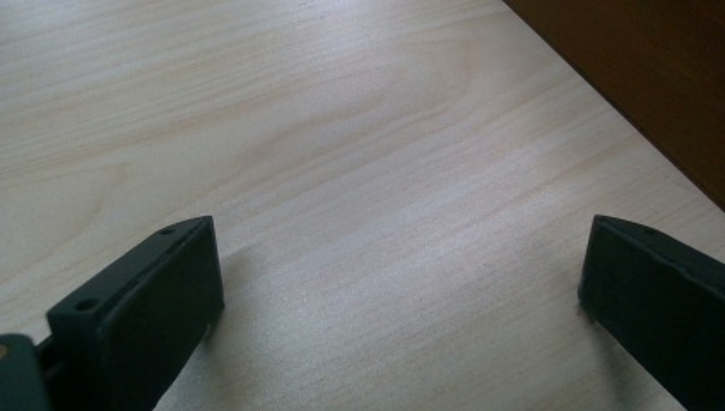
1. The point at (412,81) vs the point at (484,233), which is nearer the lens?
The point at (484,233) is nearer the lens.
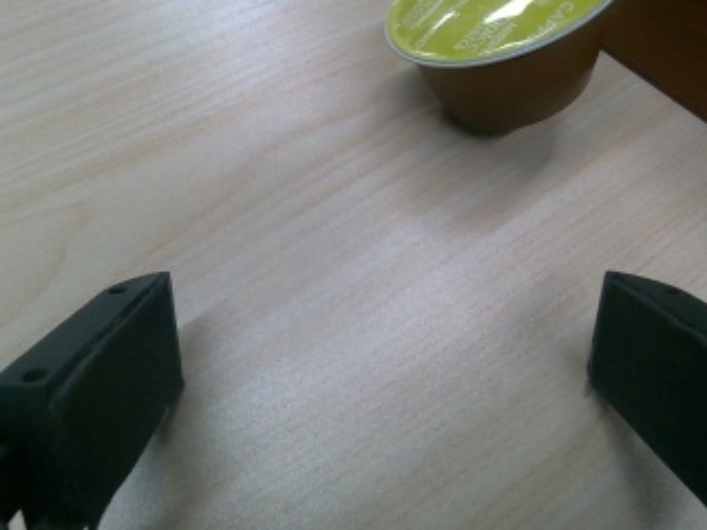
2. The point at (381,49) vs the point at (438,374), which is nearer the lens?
The point at (438,374) is nearer the lens.
